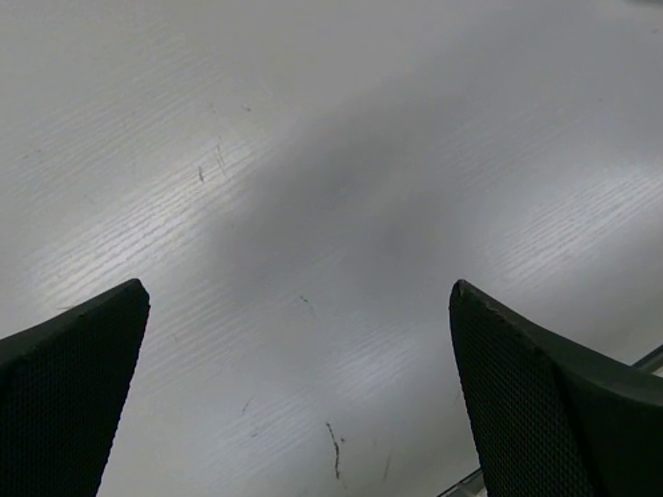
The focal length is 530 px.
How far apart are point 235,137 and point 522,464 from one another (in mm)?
264

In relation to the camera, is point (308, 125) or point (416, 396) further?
point (416, 396)

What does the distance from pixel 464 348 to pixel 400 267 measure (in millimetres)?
212

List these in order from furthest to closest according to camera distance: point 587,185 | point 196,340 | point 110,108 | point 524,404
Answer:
point 587,185, point 196,340, point 110,108, point 524,404

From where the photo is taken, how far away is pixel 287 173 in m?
0.326

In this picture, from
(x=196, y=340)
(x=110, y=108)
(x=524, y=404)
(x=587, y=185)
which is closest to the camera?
(x=524, y=404)

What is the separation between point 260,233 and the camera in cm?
32.8

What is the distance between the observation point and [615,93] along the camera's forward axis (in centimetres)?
35.1

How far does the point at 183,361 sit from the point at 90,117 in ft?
0.525

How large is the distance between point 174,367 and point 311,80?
199 mm

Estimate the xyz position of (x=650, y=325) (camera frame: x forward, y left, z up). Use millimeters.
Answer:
(376, -225, -54)

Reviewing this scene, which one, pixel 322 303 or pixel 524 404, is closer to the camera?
pixel 524 404

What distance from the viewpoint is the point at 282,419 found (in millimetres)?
344

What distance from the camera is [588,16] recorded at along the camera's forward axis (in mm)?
342

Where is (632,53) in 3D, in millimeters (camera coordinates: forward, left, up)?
(350, -202, 131)

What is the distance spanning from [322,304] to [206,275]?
0.076m

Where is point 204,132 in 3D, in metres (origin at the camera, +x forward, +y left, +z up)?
(0.316, 0.078, 0.071)

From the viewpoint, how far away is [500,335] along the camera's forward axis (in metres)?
0.106

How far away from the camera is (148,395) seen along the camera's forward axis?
33.0cm

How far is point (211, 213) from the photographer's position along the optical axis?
0.322 m

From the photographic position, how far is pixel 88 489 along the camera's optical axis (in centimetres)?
11.1

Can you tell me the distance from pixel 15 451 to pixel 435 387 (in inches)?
12.01

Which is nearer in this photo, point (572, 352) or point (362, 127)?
point (572, 352)
